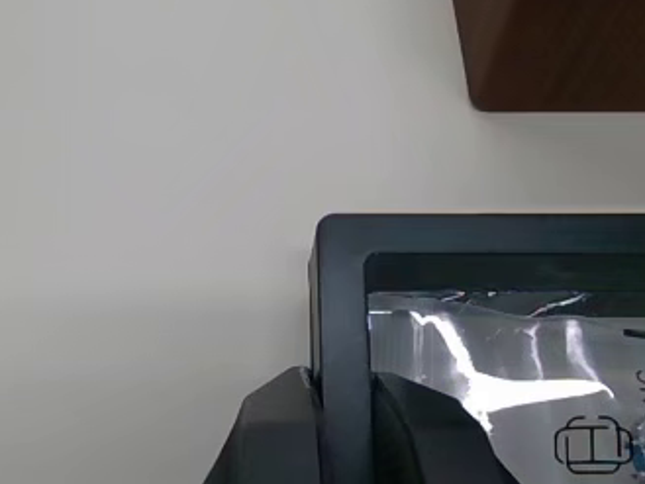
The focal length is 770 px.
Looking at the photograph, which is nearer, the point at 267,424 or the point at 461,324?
the point at 267,424

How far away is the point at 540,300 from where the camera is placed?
4.21 inches

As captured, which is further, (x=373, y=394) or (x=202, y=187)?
(x=202, y=187)

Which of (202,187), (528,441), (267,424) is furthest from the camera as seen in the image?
(202,187)

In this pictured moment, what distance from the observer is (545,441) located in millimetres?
97

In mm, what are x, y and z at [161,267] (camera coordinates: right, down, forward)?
(-26, 4, 121)

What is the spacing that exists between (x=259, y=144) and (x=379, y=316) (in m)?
0.045

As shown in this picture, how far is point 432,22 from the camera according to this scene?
154 mm

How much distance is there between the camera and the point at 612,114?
0.144 m

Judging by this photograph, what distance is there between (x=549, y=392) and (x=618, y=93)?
0.210 feet

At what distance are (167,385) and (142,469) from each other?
0.013 meters

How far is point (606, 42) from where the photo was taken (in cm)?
12.7

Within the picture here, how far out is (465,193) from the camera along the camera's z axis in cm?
13.3

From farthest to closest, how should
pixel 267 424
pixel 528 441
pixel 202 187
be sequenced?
1. pixel 202 187
2. pixel 528 441
3. pixel 267 424

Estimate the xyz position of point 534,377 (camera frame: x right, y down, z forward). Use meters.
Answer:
(0.028, 0.018, 0.101)

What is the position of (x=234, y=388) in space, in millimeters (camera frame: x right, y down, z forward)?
(-13, 22, 110)

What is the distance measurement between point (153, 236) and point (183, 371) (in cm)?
2.4

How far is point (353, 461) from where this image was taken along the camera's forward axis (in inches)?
3.36

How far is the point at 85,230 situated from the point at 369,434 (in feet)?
0.204

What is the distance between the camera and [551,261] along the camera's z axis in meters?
0.103

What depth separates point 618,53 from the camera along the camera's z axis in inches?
5.11

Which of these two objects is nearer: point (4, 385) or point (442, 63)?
point (4, 385)
